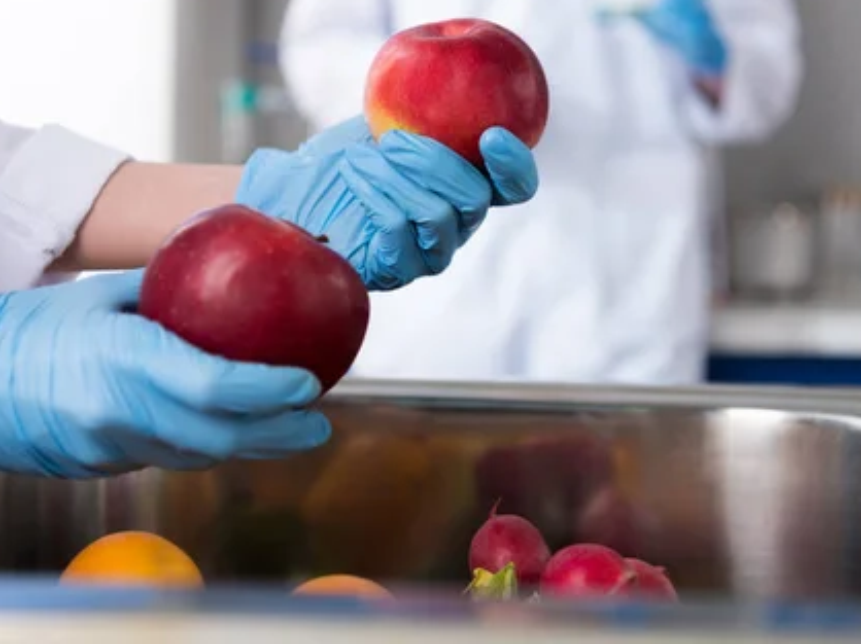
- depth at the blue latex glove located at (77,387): 905 millimeters
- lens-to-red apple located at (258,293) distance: 890 millimeters
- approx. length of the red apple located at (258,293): 92 millimeters
